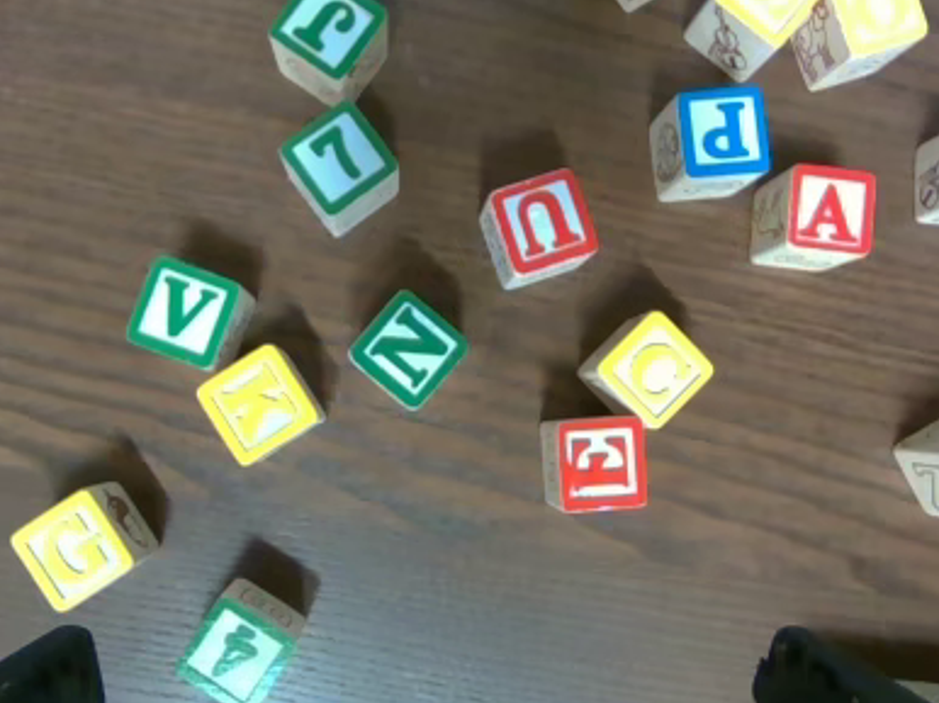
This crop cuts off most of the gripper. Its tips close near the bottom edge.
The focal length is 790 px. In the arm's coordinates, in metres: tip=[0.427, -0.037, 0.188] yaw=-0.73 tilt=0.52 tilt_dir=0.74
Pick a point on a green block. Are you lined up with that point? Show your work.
Green block: pixel (409, 349)
Where the gripper would land: (387, 519)
Error right in the image ~ 0.005 m
Error up in the image ~ 0.058 m
Image right, in the arm's axes = (cos(yaw), sin(yaw)) = (cos(-0.73), sin(-0.73)) = (0.745, -0.667)
Image up, in the arm's axes = (-sin(yaw), cos(yaw)) = (0.667, 0.745)
Move = error right * image right + error up * image up = 0.005 * (0.745, -0.667) + 0.058 * (0.667, 0.745) = (0.042, 0.040) m
New position = tip + move = (0.427, -0.037) + (0.042, 0.040) = (0.469, 0.003) m
Length of the move = sqrt(0.042**2 + 0.040**2) = 0.058 m
Lined up (within 0.02 m)? 0.058 >= 0.02, so no
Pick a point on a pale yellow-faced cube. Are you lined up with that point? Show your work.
Pale yellow-faced cube: pixel (259, 402)
Where the gripper would land: (387, 519)
Error right in the image ~ -0.043 m
Error up in the image ~ 0.041 m
Image right, in the arm's axes = (cos(yaw), sin(yaw)) = (cos(-0.73), sin(-0.73)) = (0.745, -0.667)
Image up, in the arm's axes = (-sin(yaw), cos(yaw)) = (0.667, 0.745)
Move = error right * image right + error up * image up = -0.043 * (0.745, -0.667) + 0.041 * (0.667, 0.745) = (-0.005, 0.059) m
New position = tip + move = (0.427, -0.037) + (-0.005, 0.059) = (0.422, 0.022) m
Length of the move = sqrt((-0.005)**2 + 0.059**2) = 0.059 m
Lined up (within 0.02 m)? 0.059 >= 0.02, so no
